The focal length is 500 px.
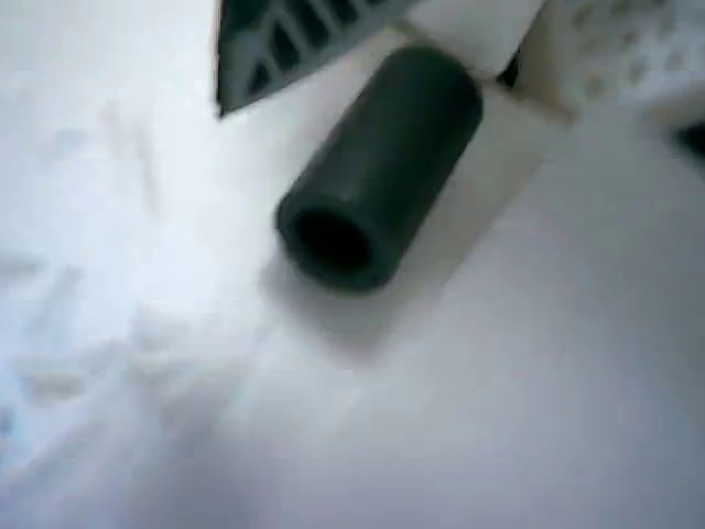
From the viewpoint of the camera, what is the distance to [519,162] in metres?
0.139

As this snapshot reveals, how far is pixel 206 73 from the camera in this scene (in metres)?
0.135

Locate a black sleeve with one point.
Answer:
(375,172)

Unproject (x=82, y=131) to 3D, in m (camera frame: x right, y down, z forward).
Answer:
(-0.083, -0.039, 0.147)

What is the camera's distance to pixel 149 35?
13.3cm

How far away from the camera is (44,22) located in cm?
13.4

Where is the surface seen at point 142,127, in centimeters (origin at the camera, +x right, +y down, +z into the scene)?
(-6.4, -4.0, 14.4)

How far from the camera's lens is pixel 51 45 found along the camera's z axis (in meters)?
0.137

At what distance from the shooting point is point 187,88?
0.138 m

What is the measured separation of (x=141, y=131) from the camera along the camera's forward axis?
0.475 feet

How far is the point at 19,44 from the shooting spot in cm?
13.8

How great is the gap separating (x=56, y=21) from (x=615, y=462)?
19.7cm
